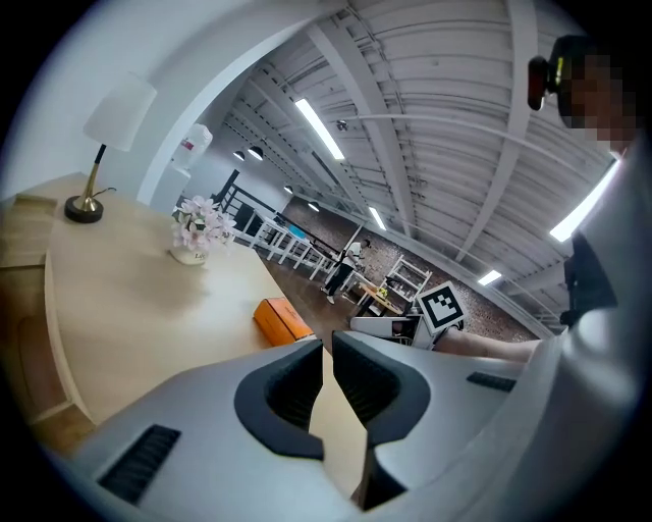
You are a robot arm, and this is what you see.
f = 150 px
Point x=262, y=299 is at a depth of 0.51 metres.
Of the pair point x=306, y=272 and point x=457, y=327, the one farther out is point x=306, y=272.
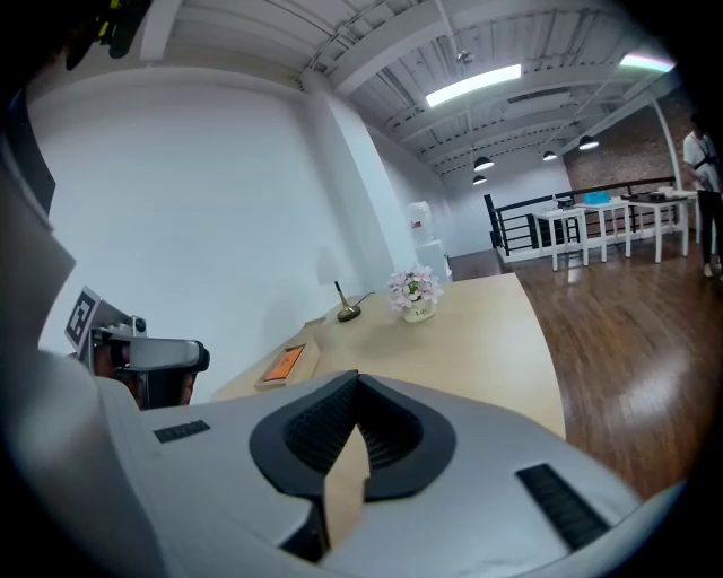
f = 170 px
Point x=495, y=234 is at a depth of 3.11 metres.
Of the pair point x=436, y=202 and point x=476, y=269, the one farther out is point x=436, y=202.
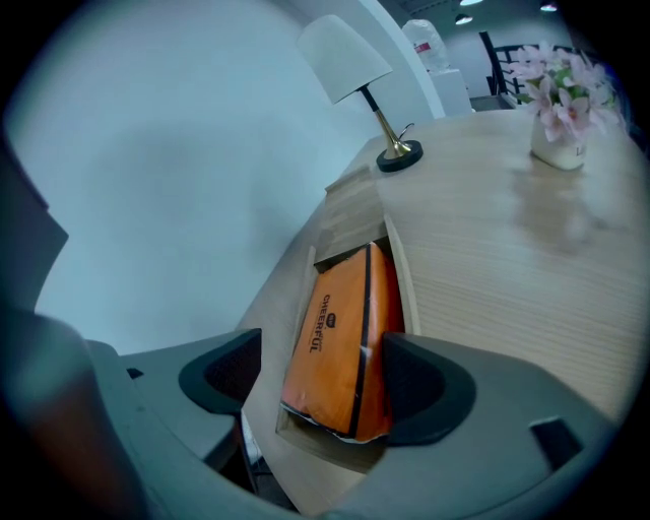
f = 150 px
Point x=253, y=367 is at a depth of 0.07 metres.
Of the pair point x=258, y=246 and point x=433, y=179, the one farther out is point x=258, y=246.
